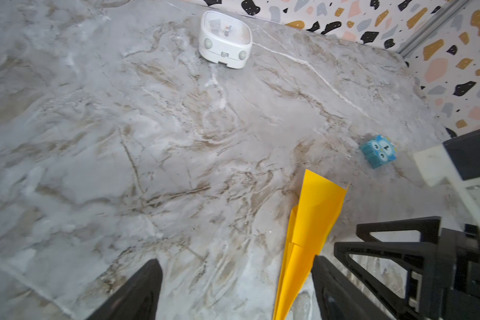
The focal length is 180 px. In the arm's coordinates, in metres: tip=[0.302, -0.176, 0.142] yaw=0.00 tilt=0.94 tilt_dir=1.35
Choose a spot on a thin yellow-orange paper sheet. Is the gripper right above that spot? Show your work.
Thin yellow-orange paper sheet: at (314, 215)
Going straight down, the gripper lands at: (201, 265)
Gap right in the picture ≈ 0.152 m
Gap up in the picture ≈ 0.057 m
Picture right, in the arm's axes = (cos(yaw), sin(yaw)) = (cos(0.00), sin(0.00)) = (1.000, 0.000)
Picture up, in the arm's axes = (-sin(yaw), cos(yaw)) = (0.000, 1.000)
Move = gap right * picture right + gap up * picture up = 0.152 * (1.000, 0.000) + 0.057 * (0.000, 1.000) = (0.152, 0.057) m
New position = tip + move = (0.302, -0.176) + (0.152, 0.057) = (0.454, -0.119) m
Length of the move = sqrt(0.152^2 + 0.057^2) = 0.162 m
Lined up (within 0.02 m)? 0.162 >= 0.02, so no
